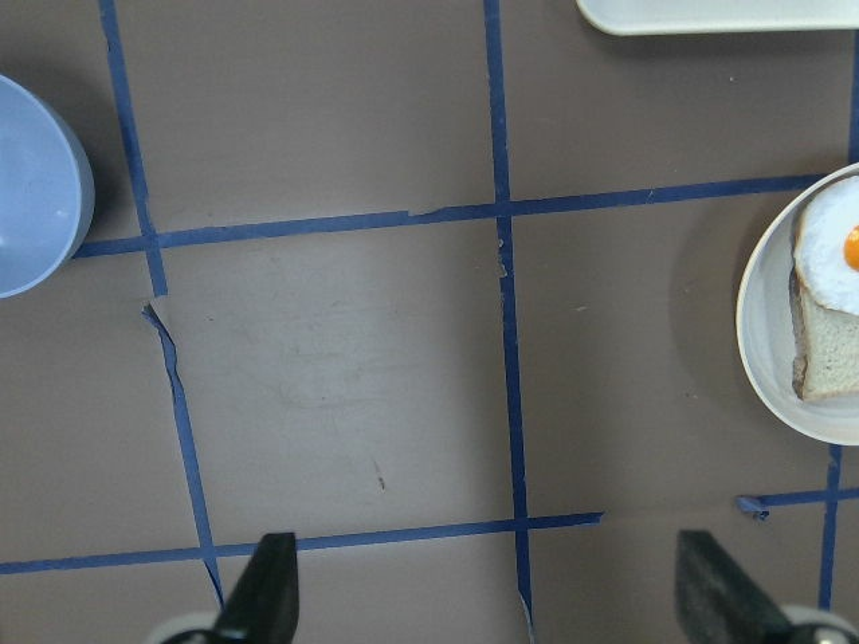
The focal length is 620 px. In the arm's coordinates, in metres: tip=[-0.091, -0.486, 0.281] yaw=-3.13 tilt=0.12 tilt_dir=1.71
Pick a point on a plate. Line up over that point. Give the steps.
Plate: at (765, 322)
Spot straight below the gripper: (444, 318)
Offset right in the image ≈ 0.222 m
Offset up in the image ≈ -0.004 m
Image right, in the arm's axes = (cos(yaw), sin(yaw)) = (cos(-3.13), sin(-3.13)) = (-1.000, -0.012)
Image up, in the arm's axes = (-sin(yaw), cos(yaw)) = (0.012, -1.000)
Move = offset right · image right + offset up · image up = 0.222 · (-1.000, -0.012) + (-0.004) · (0.012, -1.000) = (-0.222, 0.001) m
New position = tip + move = (-0.091, -0.486) + (-0.222, 0.001) = (-0.313, -0.485) m
Distance to move = √((-0.222)² + 0.001²) = 0.222 m
Lined up already (within 0.02 m)? 0.222 ≥ 0.02, so no
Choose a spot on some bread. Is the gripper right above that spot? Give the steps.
Bread: at (824, 332)
Spot straight below the gripper: (444, 318)
Offset right in the image ≈ 0.260 m
Offset up in the image ≈ -0.008 m
Image right, in the arm's axes = (cos(yaw), sin(yaw)) = (cos(-3.13), sin(-3.13)) = (-1.000, -0.012)
Image up, in the arm's axes = (-sin(yaw), cos(yaw)) = (0.012, -1.000)
Move = offset right · image right + offset up · image up = 0.260 · (-1.000, -0.012) + (-0.008) · (0.012, -1.000) = (-0.260, 0.005) m
New position = tip + move = (-0.091, -0.486) + (-0.260, 0.005) = (-0.351, -0.481) m
Distance to move = √((-0.260)² + 0.005²) = 0.260 m
Lined up (within 0.02 m)? 0.260 ≥ 0.02, so no
